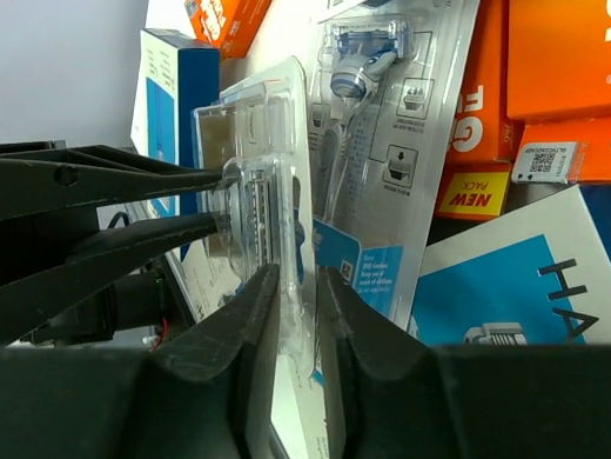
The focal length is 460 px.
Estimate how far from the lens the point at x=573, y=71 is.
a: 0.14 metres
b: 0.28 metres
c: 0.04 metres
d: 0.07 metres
a
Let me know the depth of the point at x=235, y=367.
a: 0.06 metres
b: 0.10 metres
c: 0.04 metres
a
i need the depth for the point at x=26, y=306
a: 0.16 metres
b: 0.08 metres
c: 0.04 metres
a
